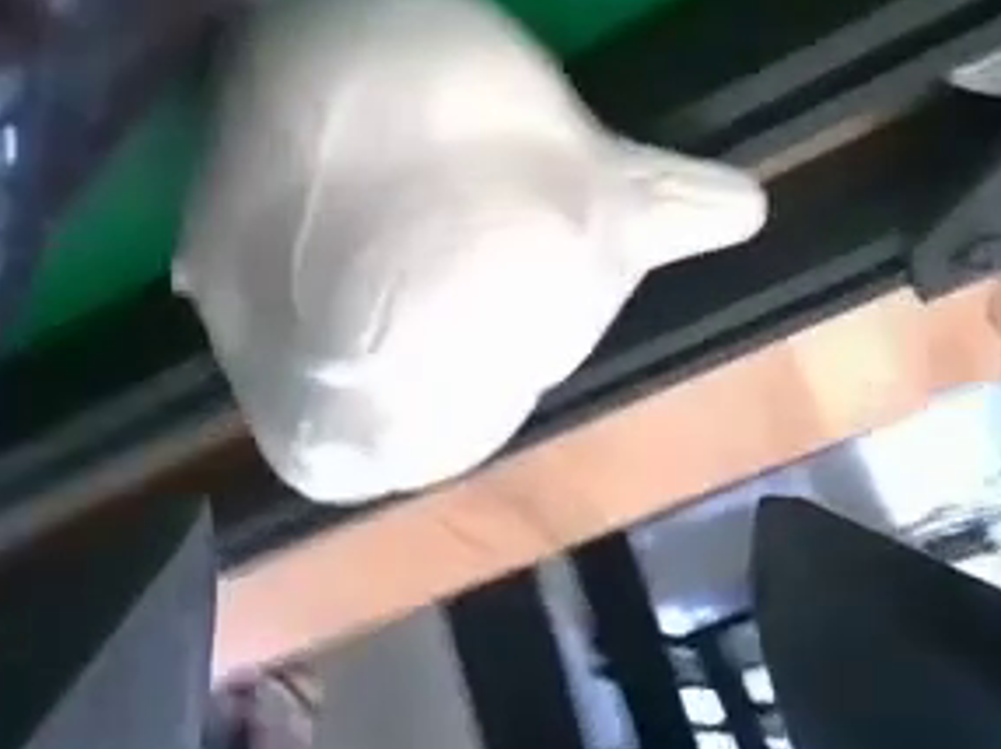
I'm curious how wide the whitish garlic bulb seen at (421, 236) is. In cm, please.
Answer:
Around 4.8 cm
Depth to the dark purple eggplant seen at (5, 26), please. In cm, please.
Answer:
Around 9.6 cm
Need depth of the whitish garlic bulb seen at (421, 236) from the camera. In cm, please.
Answer:
Around 11.2 cm
Let me check the distance from the dark purple eggplant seen at (5, 26) to the whitish garlic bulb seen at (421, 236). In cm, please.
Answer:
Around 4.2 cm
